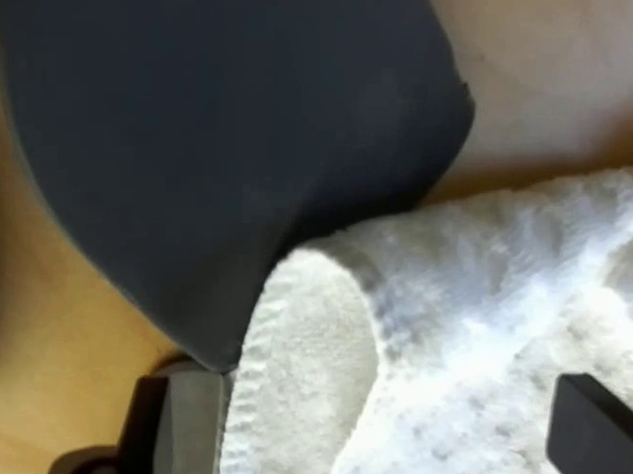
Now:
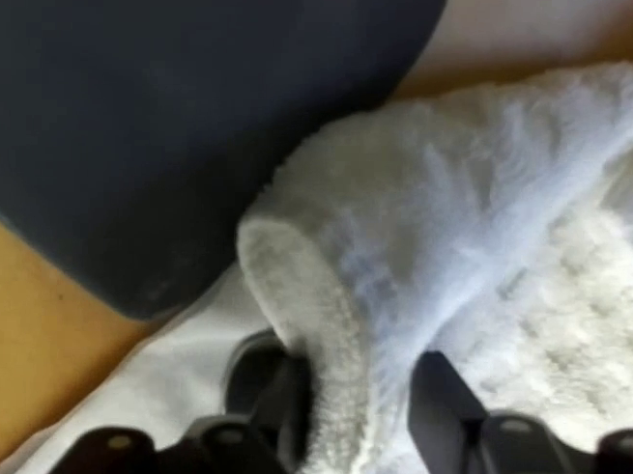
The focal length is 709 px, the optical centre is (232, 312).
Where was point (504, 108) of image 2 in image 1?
[518, 211]
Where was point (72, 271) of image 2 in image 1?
[173, 333]
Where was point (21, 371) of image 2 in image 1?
[124, 406]
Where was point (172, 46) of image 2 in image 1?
[259, 173]
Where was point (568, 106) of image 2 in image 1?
[571, 211]
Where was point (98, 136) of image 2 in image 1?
[201, 237]
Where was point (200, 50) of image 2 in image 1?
[279, 175]
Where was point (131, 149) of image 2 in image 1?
[224, 244]
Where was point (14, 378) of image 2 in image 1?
[119, 412]
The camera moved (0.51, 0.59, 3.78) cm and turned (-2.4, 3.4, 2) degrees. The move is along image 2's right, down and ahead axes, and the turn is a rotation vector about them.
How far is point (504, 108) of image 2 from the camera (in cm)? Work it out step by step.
In image 1: (518, 211)
Lens distortion: small
Without the rotation = (518, 211) rotated by (2.4, -3.4, -2) degrees = (468, 174)
Parallax in y = 174 - 108 = 66 px
Pixels from centre = 174 - 312 = -138 px
Depth = (focal length * move down - pixels from centre * move ahead) / parallax = (709 * 0.59 - (-138) * 3.78) / 66 = (418.31 - (-521.64)) / 66 = 939.95 / 66 = 14.2 cm
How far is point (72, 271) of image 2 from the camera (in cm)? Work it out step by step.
In image 1: (173, 333)
Lens distortion: small
Without the rotation = (173, 333) rotated by (2.4, -3.4, -2) degrees = (131, 306)
Parallax in x = 131 - 72 = 59 px
Pixels from centre = 131 - 232 = -101 px
Depth = (focal length * move right - pixels from centre * move ahead) / parallax = (709 * 0.51 - (-101) * 3.78) / 59 = (361.59 - (-381.78)) / 59 = 743.37 / 59 = 12.6 cm
